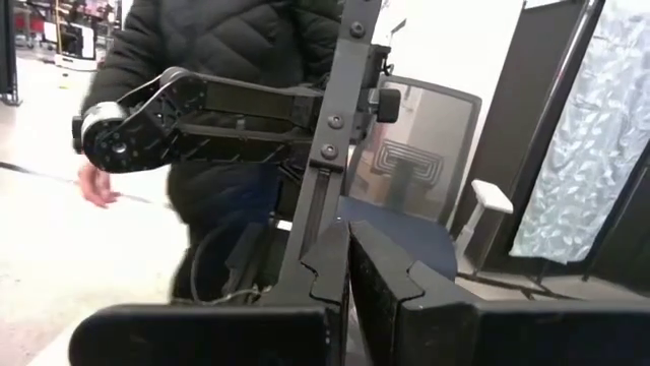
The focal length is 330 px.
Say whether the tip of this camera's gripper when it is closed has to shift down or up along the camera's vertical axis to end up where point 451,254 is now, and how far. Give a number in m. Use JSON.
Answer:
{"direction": "down", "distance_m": 0.259}

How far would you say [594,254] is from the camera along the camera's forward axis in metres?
2.406

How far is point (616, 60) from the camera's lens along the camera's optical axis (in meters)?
1.720

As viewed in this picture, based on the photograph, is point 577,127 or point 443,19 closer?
point 577,127

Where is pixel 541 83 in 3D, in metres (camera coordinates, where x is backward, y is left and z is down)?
(-1.841, -1.228, -0.547)

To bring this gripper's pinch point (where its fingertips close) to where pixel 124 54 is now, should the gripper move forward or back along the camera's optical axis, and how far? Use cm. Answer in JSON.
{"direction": "forward", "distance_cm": 46.5}

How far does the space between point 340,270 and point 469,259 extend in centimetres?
266.6

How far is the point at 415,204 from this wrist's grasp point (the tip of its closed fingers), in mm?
1452

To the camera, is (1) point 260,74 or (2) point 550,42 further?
(2) point 550,42

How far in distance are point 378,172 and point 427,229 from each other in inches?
12.53

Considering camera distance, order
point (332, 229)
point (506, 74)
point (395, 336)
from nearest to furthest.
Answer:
point (395, 336), point (332, 229), point (506, 74)

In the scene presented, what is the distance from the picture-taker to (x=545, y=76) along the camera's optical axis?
5.944 ft

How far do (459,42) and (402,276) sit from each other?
8.150ft

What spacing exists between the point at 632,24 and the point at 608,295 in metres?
1.886

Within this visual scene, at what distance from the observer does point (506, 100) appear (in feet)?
6.976

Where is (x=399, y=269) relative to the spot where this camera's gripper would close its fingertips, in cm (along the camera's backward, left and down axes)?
(3.7, -0.6, 0.1)

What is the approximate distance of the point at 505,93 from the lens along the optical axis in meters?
2.140

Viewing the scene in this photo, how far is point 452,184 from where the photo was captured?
1.465m

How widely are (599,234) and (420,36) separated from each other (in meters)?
1.901

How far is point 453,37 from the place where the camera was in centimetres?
217.5

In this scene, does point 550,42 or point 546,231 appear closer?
point 550,42

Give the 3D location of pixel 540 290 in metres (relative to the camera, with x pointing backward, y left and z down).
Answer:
(-2.305, -1.531, 0.766)

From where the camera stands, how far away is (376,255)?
0.264 feet

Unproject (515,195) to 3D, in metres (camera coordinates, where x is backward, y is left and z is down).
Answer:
(-2.064, -1.206, 0.090)

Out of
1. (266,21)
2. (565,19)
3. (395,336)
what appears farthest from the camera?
(565,19)

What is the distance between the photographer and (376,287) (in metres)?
0.077

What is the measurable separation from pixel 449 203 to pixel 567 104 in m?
0.970
